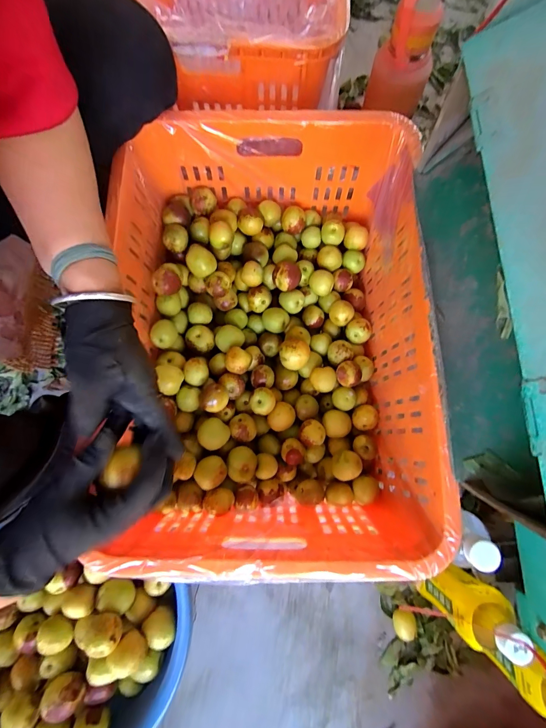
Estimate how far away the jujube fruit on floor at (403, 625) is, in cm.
53.6
